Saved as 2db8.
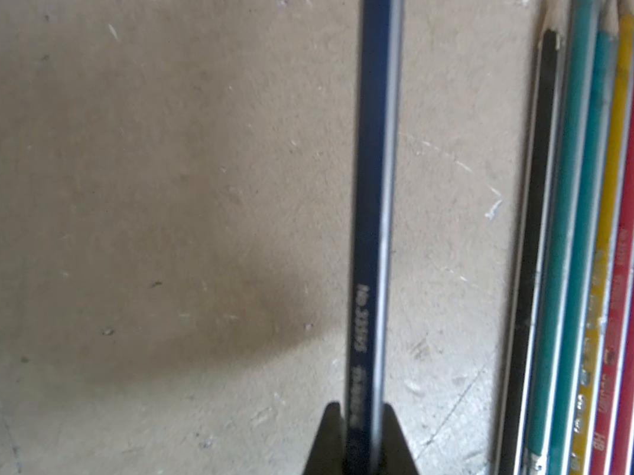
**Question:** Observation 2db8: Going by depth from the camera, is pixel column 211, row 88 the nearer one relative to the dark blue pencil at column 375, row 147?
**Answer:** No

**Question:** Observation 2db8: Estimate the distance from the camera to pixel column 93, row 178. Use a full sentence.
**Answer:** By my estimate, pixel column 93, row 178 is 4 in from the camera.

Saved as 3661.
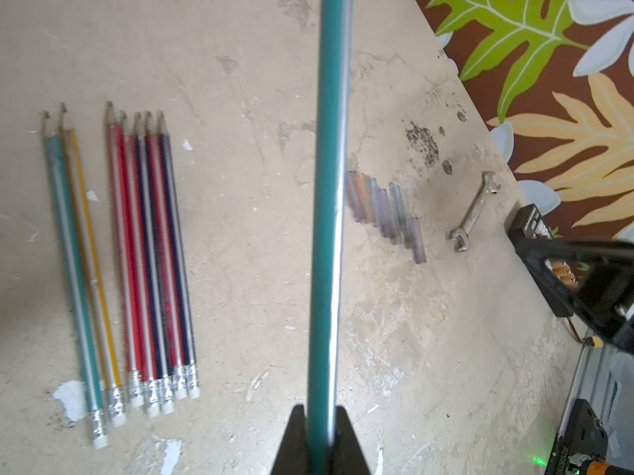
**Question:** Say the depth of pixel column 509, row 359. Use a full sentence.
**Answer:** Along the camera's viewing axis, pixel column 509, row 359 is 14 in out.

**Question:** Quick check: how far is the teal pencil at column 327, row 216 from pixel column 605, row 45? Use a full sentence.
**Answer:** The estimated distance from pixel column 605, row 45 to the teal pencil at column 327, row 216 is 21 in.

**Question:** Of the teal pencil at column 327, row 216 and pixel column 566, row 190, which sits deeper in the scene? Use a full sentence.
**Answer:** Of the teal pencil at column 327, row 216 and pixel column 566, row 190, the one with the larger depth is pixel column 566, row 190.

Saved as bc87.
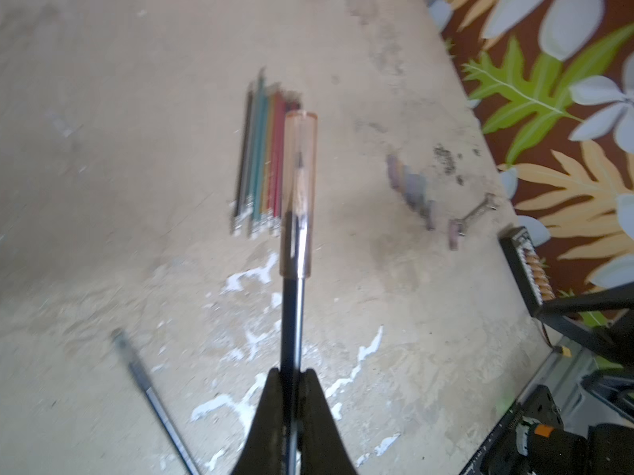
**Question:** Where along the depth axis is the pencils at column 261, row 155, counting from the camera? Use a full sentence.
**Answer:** The distance between the lens and the pencils at column 261, row 155 is 12 in.

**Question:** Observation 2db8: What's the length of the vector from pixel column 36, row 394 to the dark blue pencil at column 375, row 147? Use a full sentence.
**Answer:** Measured point to point, pixel column 36, row 394 and the dark blue pencil at column 375, row 147 are 5 in apart.

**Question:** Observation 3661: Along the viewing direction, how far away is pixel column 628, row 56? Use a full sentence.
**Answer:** Pixel column 628, row 56 appears at a camera distance of 15 in.

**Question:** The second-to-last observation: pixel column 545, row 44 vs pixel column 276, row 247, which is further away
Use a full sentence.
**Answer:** Comparing pixel column 545, row 44 with pixel column 276, row 247, the object at greater depth is pixel column 545, row 44.

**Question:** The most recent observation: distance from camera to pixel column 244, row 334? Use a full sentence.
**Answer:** The camera depth at pixel column 244, row 334 is 10 in.

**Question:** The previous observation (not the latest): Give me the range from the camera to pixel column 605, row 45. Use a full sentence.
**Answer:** By my estimate, pixel column 605, row 45 is 16 in from the camera.

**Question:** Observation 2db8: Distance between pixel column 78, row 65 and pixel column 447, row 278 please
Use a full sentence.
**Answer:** The segment joining pixel column 78, row 65 and pixel column 447, row 278 has a length of 5 in.

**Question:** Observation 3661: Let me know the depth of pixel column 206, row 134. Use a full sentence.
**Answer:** From the lens, pixel column 206, row 134 is about 10 in away.

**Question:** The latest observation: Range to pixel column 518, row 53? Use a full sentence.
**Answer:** The camera is separated from pixel column 518, row 53 by 22 in.

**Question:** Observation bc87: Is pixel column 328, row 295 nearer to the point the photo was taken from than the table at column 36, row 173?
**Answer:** No

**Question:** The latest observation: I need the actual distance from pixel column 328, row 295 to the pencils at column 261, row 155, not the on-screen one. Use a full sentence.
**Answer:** In the real scene, pixel column 328, row 295 and the pencils at column 261, row 155 are separated by 7 in, point to point.

